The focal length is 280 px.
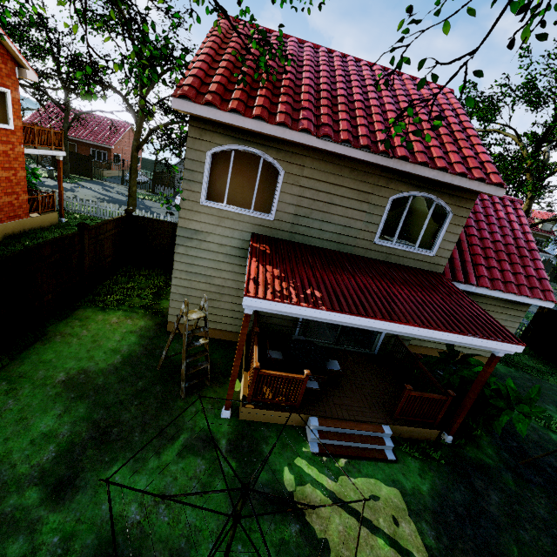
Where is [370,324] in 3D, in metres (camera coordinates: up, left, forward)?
(-0.89, -1.78, 5.40)

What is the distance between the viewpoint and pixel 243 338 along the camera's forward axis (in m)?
5.59

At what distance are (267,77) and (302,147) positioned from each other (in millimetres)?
2075

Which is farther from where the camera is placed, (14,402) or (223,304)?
(223,304)

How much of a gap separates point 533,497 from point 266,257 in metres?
8.06

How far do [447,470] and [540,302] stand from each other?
300 inches

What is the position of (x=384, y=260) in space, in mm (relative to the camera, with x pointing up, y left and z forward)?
(538, -3189, 8398)

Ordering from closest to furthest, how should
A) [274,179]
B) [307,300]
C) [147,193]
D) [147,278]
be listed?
[307,300], [274,179], [147,278], [147,193]

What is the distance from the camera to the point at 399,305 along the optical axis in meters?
6.09

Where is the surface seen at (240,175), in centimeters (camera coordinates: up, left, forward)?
(371, 136, 1003)

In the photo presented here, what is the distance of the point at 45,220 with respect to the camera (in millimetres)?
14086

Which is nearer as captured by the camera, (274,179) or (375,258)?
(375,258)

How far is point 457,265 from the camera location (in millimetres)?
9680

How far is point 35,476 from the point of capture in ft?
14.6

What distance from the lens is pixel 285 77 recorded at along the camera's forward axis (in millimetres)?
7527

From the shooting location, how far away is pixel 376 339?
9.44 m

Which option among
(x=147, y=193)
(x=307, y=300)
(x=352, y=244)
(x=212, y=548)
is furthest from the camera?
(x=147, y=193)

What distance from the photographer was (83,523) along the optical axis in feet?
13.3

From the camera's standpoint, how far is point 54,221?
48.4ft

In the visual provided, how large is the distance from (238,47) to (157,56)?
300 centimetres

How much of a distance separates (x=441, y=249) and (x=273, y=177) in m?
6.06

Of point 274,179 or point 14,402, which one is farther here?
point 274,179

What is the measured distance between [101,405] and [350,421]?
551 cm
